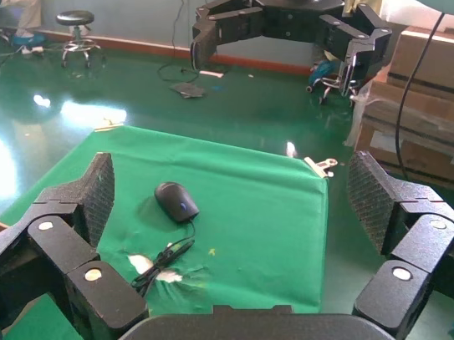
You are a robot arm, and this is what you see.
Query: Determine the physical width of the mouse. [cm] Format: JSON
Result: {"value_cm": 5.7}
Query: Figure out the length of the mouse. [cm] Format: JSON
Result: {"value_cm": 9.3}
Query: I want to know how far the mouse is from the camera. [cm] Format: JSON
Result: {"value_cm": 67.5}
